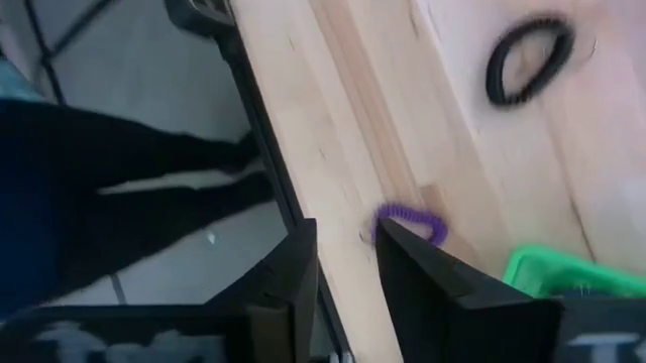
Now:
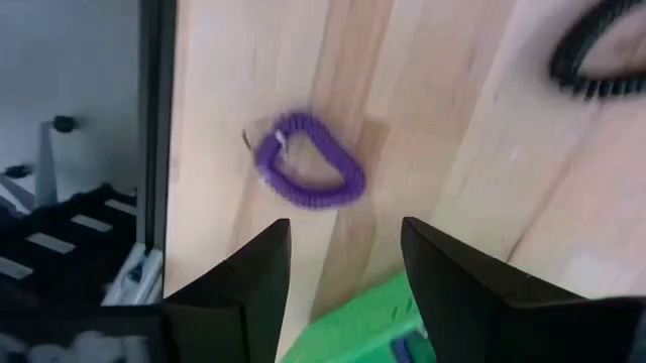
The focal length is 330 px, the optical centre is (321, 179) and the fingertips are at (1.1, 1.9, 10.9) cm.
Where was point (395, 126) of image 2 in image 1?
[439, 181]
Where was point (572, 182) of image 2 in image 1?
[568, 145]
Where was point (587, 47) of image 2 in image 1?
[500, 80]
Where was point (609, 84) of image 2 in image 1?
[528, 90]
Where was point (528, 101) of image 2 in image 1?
[498, 122]
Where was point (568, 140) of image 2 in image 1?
[541, 127]
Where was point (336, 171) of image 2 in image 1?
[425, 226]
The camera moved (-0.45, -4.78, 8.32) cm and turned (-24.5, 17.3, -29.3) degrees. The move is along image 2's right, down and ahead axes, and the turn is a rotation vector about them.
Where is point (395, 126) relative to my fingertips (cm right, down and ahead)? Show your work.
In image 1: (439, 181)
Lens distortion: small
With the camera's turn undone = (439, 181) rotated by (24.5, -17.3, 29.3) degrees = (361, 76)
Disparity in y = 76 - 126 = -50 px
Pixels from centre = 76 - 179 = -103 px
Depth = (focal length * move down - pixels from centre * move ahead) / disparity = (330 * (-4.78) - (-103) * 8.32) / (-50) = (-1577.4 - (-856.96)) / (-50) = -720.44 / (-50) = 14.4 cm
Right of the camera = (x - centre x) * depth / focal length = (395 - 321) * 14.4 / 330 = 3.2 cm
Down from the camera = (y - centre y) * depth / focal length = (126 - 179) * 14.4 / 330 = -2.3 cm
Offset = (right, down, depth) - fingertips = (3.2, -2.3, 14.4) - (1.1, 1.9, 10.9) = (2.1, -4.2, 3.5) cm
Between the fingers? no
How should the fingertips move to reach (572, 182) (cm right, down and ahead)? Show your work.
In image 1: (568, 145)
Lens distortion: small
With the camera's turn undone = (568, 145) rotated by (24.5, -17.3, 29.3) degrees = (470, 108)
Disparity in x = 470 - 572 = -102 px
Pixels from centre = 470 - 321 = 149 px
Depth = (focal length * move right - pixels from centre * move ahead) / disparity = (330 * (-0.45) - 149 * 8.32) / (-102) = (-148.5 - 1239.68) / (-102) = -1388.18 / (-102) = 13.6 cm
Right of the camera ~ 10.5 cm
Down from the camera ~ 0.1 cm
Offset = (right, down, depth) - fingertips = (10.5, 0.1, 13.6) - (1.1, 1.9, 10.9) = (9.4, -1.8, 2.7) cm
Between the fingers? no
